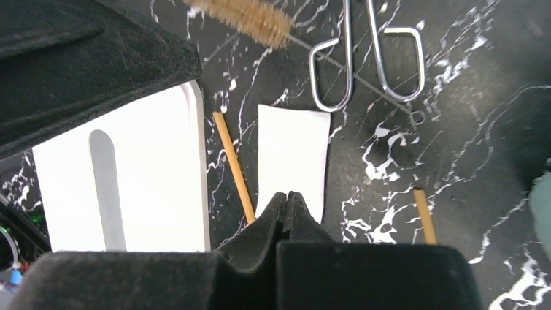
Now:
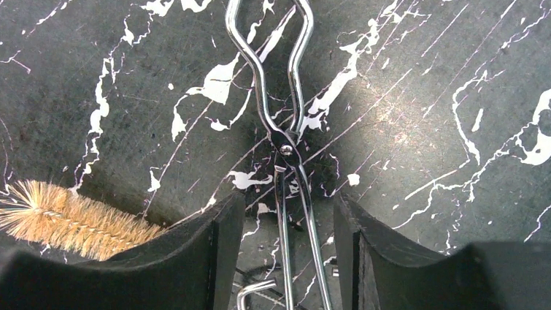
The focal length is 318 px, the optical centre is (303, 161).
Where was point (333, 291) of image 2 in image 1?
[386, 58]
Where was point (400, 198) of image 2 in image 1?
out of view
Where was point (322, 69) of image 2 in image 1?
out of view
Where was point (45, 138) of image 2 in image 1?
out of view
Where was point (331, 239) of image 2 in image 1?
[384, 7]
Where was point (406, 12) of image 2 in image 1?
out of view
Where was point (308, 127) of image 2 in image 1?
out of view
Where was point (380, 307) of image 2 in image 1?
on the gripper
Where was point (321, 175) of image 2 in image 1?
out of view
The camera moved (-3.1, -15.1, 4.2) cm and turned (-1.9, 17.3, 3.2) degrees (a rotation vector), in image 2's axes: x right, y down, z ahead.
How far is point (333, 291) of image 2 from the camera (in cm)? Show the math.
Match in image 1: (386, 58)
Lens distortion: small
Without the rotation = (386, 58) rotated by (1.9, -17.3, -3.2) degrees = (283, 48)
Parallax in y = 48 − 291 = -243 px
Pixels from centre = 48 − 161 = -113 px
Depth = (focal length × move down − pixels from centre × move ahead) / parallax = (318 × (-15.1) − (-113) × 4.2) / (-243) = (-4801.8 − (-474.6)) / (-243) = -4327.2 / (-243) = 17.8 cm
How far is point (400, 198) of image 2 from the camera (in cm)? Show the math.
Match in image 1: out of view, so can't triangulate
Depth by eye ≈ 16.1 cm
